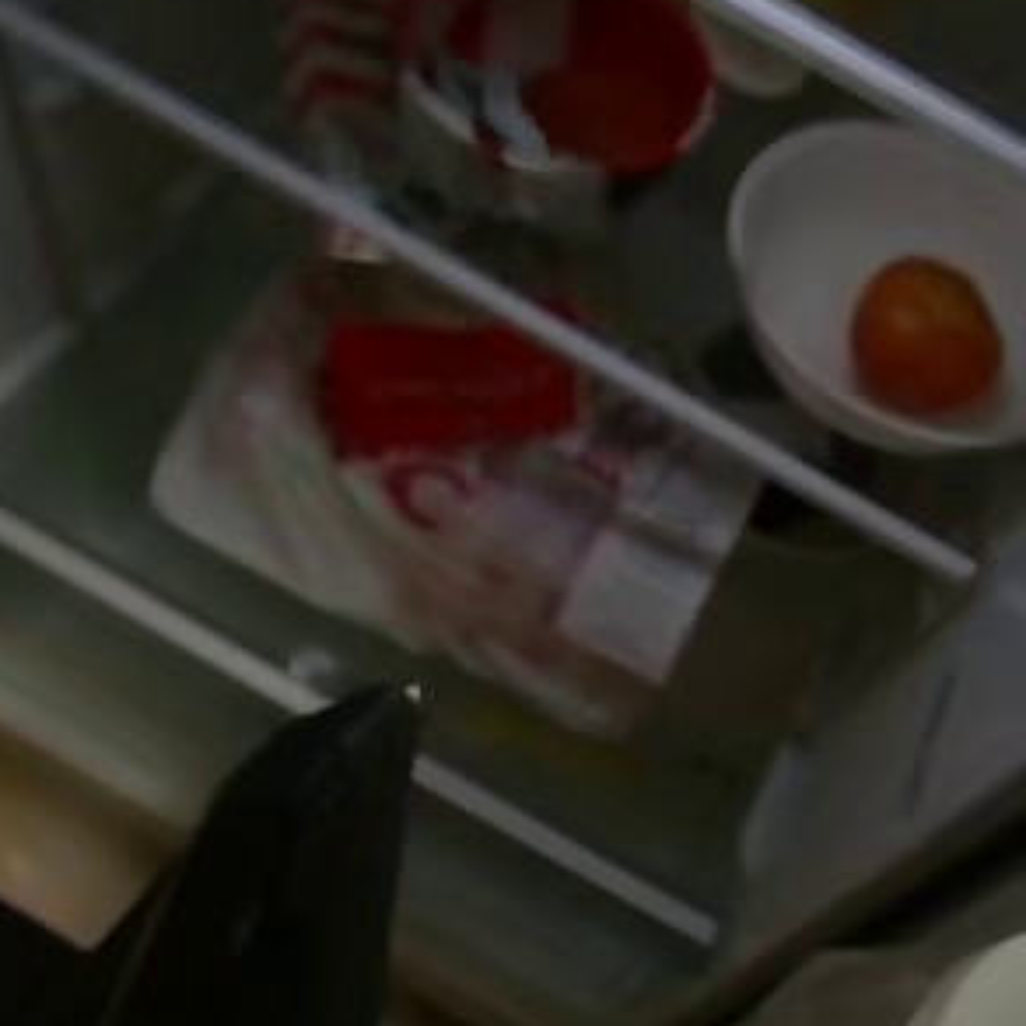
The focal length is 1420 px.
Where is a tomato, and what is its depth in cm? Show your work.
Location: (926, 337)
Opposite edges: (927, 260), (927, 411)
Apparent span = 411 - 260 = 151 px
Physical span ≈ 6.3 cm
Distance from the camera = focal length * physical span / apparent span = 1420 * 6.3 / 151 = 59.2 cm
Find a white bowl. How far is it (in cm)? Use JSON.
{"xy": [849, 197], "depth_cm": 62.0}
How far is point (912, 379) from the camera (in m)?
0.57
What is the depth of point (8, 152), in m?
0.63
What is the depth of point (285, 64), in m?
0.66
